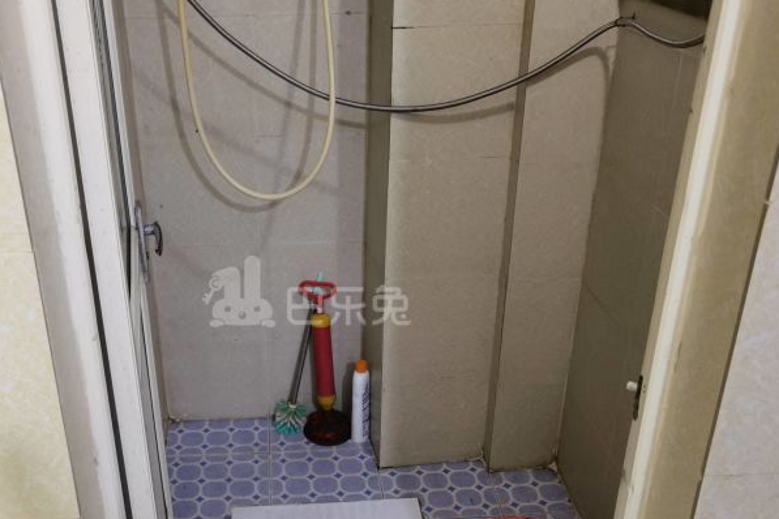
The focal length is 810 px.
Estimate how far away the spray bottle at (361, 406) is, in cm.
234.9
